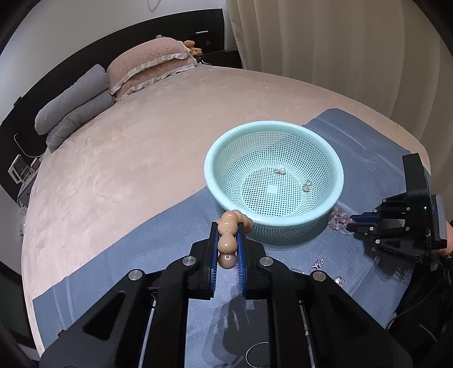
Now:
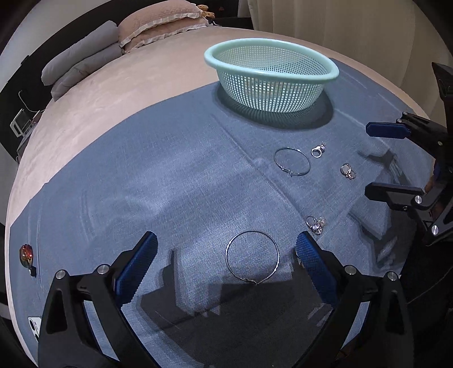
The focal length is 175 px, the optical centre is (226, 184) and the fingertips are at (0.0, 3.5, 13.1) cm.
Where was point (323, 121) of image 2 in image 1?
[322, 223]
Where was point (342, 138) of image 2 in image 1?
[338, 243]
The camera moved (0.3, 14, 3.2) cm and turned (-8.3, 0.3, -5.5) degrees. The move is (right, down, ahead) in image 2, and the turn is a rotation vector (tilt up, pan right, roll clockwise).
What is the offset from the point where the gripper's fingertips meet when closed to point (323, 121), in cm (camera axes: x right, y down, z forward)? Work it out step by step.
Match in image 1: (322, 223)
Lens distortion: too large to triangulate
Estimated depth: about 22.1 cm
Right of the camera: about 14.8 cm
Down from the camera: about -9.6 cm
From the fingertips = (right, down, depth) - fingertips = (14.8, -9.6, 22.1) - (0.0, 3.5, 13.1) = (14.8, -13.1, 9.0) cm
Between the fingers? no
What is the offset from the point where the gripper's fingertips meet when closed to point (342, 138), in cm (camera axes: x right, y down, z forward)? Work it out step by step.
Match in image 1: (338, 243)
Lens distortion: too large to triangulate
Estimated depth: about 19.9 cm
Right of the camera: about 16.4 cm
Down from the camera: about -6.5 cm
From the fingertips = (right, down, depth) - fingertips = (16.4, -6.5, 19.9) - (0.0, 3.5, 13.1) = (16.4, -10.0, 6.8) cm
Between the fingers? no
